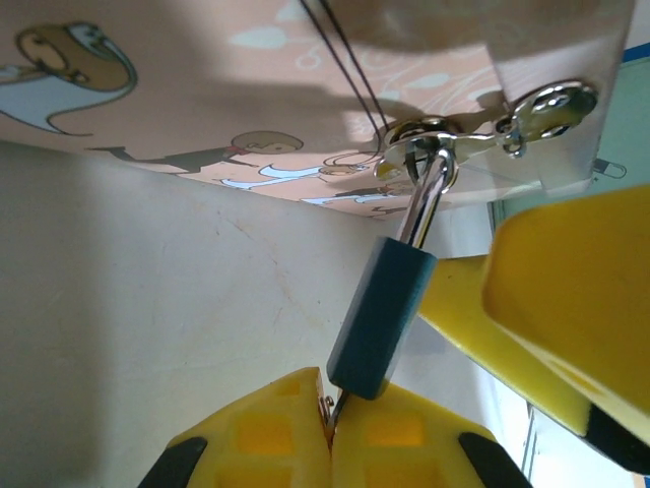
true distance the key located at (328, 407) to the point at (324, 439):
1.1 cm.
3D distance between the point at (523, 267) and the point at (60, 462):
8.4 cm.
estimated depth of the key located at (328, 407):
7.4 cm.
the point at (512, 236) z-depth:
6.8 cm.
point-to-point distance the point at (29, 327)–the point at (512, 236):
8.2 cm.
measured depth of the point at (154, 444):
8.1 cm.
